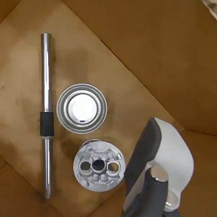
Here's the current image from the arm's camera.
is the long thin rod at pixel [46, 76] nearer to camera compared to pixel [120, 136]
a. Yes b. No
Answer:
a
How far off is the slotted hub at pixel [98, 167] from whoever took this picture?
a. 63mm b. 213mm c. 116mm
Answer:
b
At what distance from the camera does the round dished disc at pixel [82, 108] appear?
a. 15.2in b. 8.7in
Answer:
b
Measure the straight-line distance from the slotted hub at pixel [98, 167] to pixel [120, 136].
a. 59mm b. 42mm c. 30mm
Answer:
a
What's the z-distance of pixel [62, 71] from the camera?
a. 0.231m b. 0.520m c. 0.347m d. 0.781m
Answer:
a
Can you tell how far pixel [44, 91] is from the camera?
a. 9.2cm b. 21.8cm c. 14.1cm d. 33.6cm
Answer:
b
